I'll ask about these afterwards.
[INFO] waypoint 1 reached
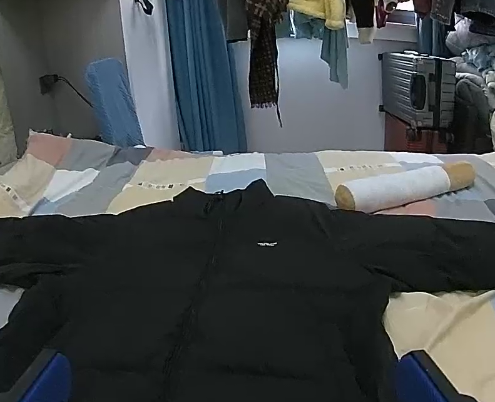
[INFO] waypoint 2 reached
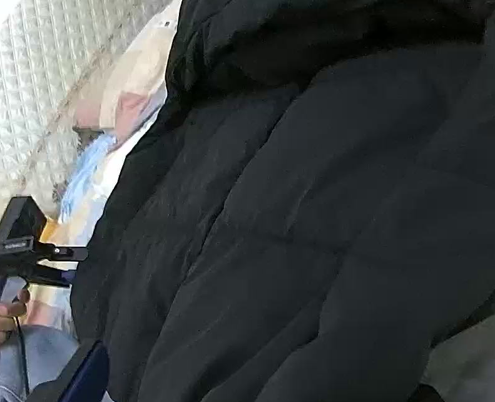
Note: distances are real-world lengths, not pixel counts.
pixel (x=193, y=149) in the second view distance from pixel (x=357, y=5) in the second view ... 27 cm
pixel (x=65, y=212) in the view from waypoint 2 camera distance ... 93 cm
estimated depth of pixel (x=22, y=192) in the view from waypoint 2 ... 104 cm
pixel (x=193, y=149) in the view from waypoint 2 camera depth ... 46 cm
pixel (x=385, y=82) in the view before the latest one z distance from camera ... 240 cm
